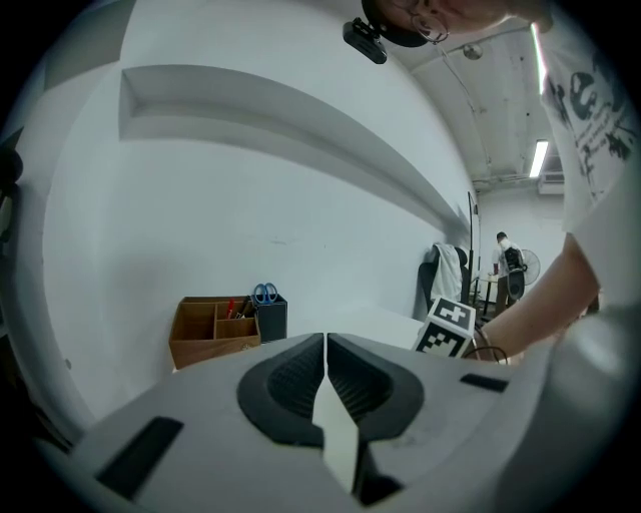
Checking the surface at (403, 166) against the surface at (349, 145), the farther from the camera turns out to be the surface at (403, 166).
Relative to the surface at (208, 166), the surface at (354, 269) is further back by 30.9 cm.
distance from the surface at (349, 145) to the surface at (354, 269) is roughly 54.5 cm
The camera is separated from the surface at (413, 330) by 49.0 cm.
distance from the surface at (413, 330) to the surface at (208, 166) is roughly 88.2 cm
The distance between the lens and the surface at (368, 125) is 45.0 cm.
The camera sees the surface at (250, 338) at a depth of 28.1 cm.
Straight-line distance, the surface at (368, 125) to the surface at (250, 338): 75.8 cm.
